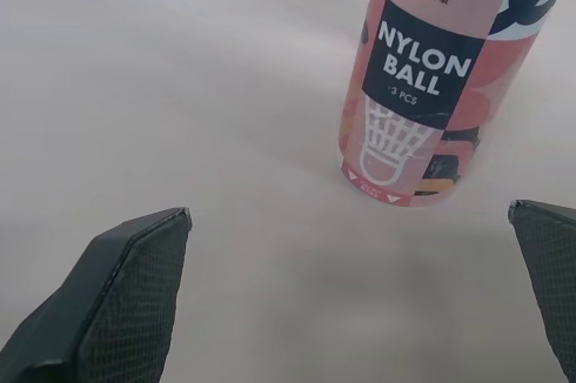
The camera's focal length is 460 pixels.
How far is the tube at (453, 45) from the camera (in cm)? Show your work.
True size ≈ 5.8 cm
Edge pixels: (369, 1), (512, 77)
Size in pixels = √((512 - 369)² + (77 - 1)²) = 162 px
Distance from the camera = focal length × true size / size in pixels = 460 × 5.8 / 162 = 16.5 cm
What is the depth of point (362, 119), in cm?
19.2
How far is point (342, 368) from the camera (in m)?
0.14
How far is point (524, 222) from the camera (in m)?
0.10
